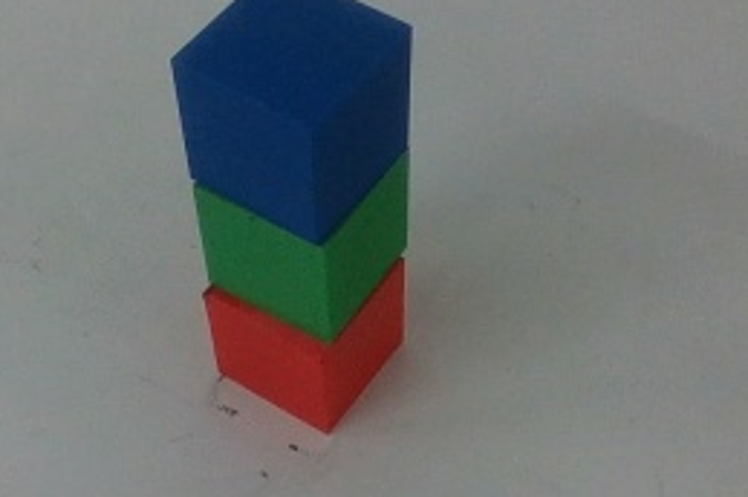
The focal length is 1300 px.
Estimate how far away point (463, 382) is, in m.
0.48
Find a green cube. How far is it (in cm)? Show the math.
Pixel: (307, 281)
Edge pixels: (209, 271), (406, 240)
Size in the image = sqrt((406 - 209)^2 + (271 - 240)^2) = 199 px
True size ≈ 6.6 cm
Depth = focal length * true size / size in the image = 1300 * 6.6 / 199 = 43.1 cm
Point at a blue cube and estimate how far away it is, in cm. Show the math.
Pixel: (293, 70)
Edge pixels: (190, 45), (400, 155)
Size in the image = sqrt((400 - 190)^2 + (155 - 45)^2) = 237 px
True size ≈ 7.2 cm
Depth = focal length * true size / size in the image = 1300 * 7.2 / 237 = 39.5 cm
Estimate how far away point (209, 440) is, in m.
0.47
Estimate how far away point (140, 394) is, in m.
0.48
